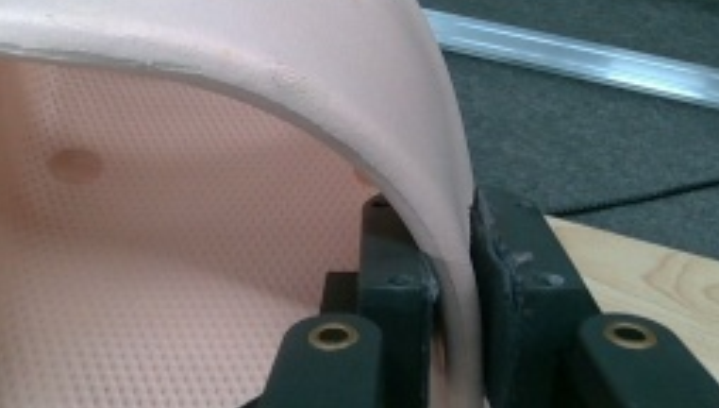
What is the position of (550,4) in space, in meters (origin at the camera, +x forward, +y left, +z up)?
(1.236, -0.392, 0.408)

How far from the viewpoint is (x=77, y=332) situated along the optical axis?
151 millimetres

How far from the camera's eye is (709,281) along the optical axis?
0.306m

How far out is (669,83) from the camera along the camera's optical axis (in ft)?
3.648

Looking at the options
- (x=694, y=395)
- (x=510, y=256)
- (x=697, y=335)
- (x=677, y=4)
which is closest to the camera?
(x=694, y=395)

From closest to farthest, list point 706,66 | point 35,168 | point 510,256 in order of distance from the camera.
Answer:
point 510,256 < point 35,168 < point 706,66

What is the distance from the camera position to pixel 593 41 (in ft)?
3.868

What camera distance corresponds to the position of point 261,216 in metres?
0.169

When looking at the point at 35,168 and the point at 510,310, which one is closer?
the point at 510,310

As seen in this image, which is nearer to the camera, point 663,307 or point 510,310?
point 510,310

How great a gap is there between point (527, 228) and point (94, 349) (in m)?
0.110

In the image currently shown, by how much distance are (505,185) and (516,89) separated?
0.212 m

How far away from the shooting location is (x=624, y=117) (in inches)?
43.12

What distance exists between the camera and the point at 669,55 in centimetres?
114.2

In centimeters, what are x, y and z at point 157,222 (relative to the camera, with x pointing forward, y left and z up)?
(17.0, 5.5, -0.5)

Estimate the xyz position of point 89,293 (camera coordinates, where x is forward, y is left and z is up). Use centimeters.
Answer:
(16.0, 6.8, -2.3)

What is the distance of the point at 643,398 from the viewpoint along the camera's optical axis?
0.192ft

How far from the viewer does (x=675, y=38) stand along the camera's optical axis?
1159mm

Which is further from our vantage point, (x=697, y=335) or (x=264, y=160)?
(x=697, y=335)

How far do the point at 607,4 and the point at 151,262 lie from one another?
1.261 m

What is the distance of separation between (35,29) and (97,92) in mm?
105

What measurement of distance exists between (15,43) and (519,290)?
6.6 centimetres

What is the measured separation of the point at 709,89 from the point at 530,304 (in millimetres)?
1217
